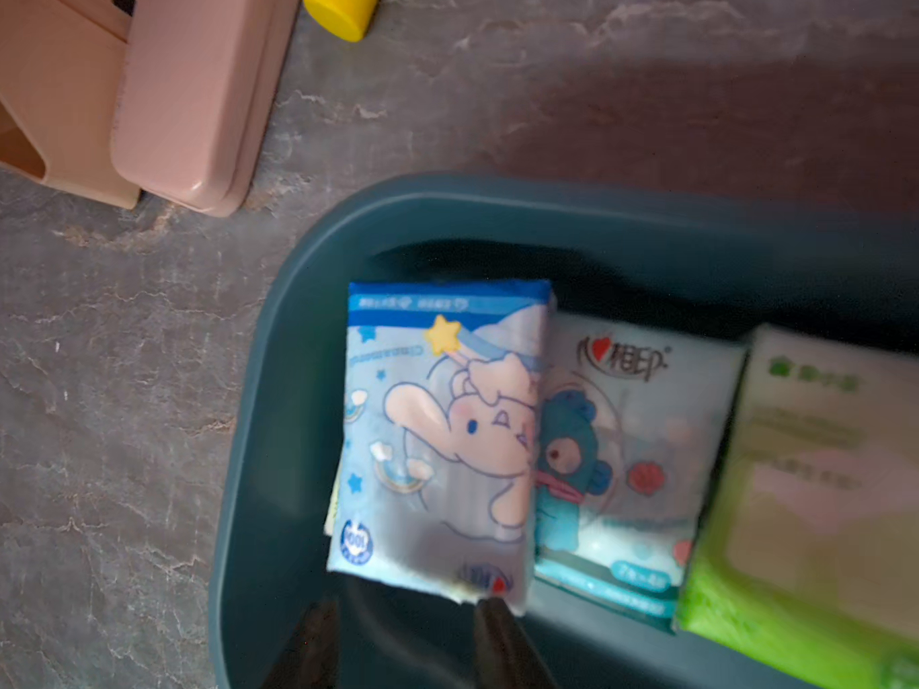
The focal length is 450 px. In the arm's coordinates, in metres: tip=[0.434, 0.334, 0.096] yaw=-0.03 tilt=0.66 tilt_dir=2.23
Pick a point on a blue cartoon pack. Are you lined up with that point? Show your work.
Blue cartoon pack: at (442, 427)
Going straight down, the gripper lands at: (430, 597)
Gap right in the image: about 0.003 m
Gap up in the image: about 0.038 m
Image right, in the arm's axes = (cos(yaw), sin(yaw)) = (cos(-0.03), sin(-0.03)) = (1.000, -0.030)
Image up, in the arm's axes = (-sin(yaw), cos(yaw)) = (0.030, 1.000)
Move = gap right * image right + gap up * image up = 0.003 * (1.000, -0.030) + 0.038 * (0.030, 1.000) = (0.004, 0.038) m
Goal = tip + move = (0.434, 0.334) + (0.004, 0.038) = (0.438, 0.372) m
Distance to move = sqrt(0.004^2 + 0.038^2) = 0.038 m
Lined up (within 0.02 m)? 0.038 >= 0.02, so no
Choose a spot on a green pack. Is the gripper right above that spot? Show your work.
Green pack: at (852, 505)
Going straight down, the gripper lands at: (430, 597)
Gap right in the image: about 0.087 m
Gap up in the image: about 0.024 m
Image right, in the arm's axes = (cos(yaw), sin(yaw)) = (cos(-0.03), sin(-0.03)) = (1.000, -0.030)
Image up, in the arm's axes = (-sin(yaw), cos(yaw)) = (0.030, 1.000)
Move = gap right * image right + gap up * image up = 0.087 * (1.000, -0.030) + 0.024 * (0.030, 1.000) = (0.088, 0.021) m
Goal = tip + move = (0.434, 0.334) + (0.088, 0.021) = (0.522, 0.355) m
Distance to move = sqrt(0.088^2 + 0.021^2) = 0.090 m
Lined up (within 0.02 m)? 0.090 >= 0.02, so no
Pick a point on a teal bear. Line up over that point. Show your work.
Teal bear: at (565, 462)
Going straight down, the gripper lands at: (430, 597)
Gap right in the image: about 0.028 m
Gap up in the image: about 0.029 m
Image right, in the arm's axes = (cos(yaw), sin(yaw)) = (cos(-0.03), sin(-0.03)) = (1.000, -0.030)
Image up, in the arm's axes = (-sin(yaw), cos(yaw)) = (0.030, 1.000)
Move = gap right * image right + gap up * image up = 0.028 * (1.000, -0.030) + 0.029 * (0.030, 1.000) = (0.029, 0.028) m
Goal = tip + move = (0.434, 0.334) + (0.029, 0.028) = (0.463, 0.362) m
Distance to move = sqrt(0.029^2 + 0.028^2) = 0.040 m
Lined up to begin with (within 0.02 m)? 0.040 >= 0.02, so no
